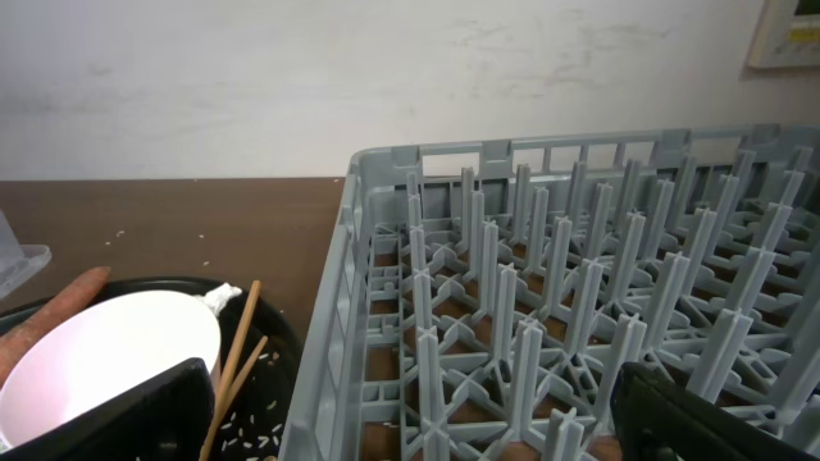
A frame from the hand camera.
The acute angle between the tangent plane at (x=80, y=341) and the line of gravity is 21°.
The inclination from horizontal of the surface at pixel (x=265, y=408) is 4°.
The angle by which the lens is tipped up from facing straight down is 59°.
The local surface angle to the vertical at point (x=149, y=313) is 12°.
